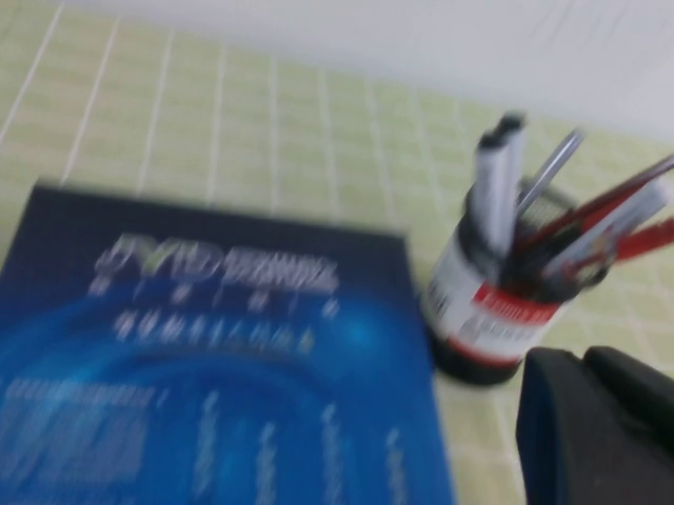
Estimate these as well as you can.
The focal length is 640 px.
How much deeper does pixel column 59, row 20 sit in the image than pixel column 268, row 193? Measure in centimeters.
Around 9.5 cm, I think.
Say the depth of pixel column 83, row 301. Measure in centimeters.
It's 30.0 cm away.
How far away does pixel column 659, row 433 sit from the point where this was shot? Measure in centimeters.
8.2 cm, roughly.
